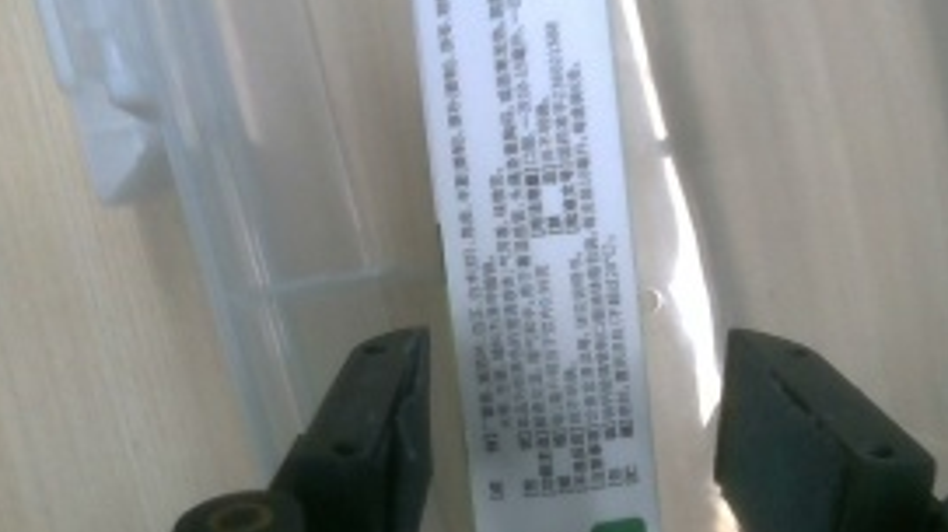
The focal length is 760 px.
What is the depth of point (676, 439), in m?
0.21
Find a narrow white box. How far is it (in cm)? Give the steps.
Pixel: (543, 267)
Edge pixels: (455, 345), (643, 325)
Span in pixels = √((643 - 455)² + (345 - 325)²) = 189 px
Actual span ≈ 2.7 cm
Distance from the camera = focal length × actual span / span in pixels = 760 × 2.7 / 189 = 10.9 cm
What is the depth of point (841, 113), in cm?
20.4
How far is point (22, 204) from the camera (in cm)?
20.1
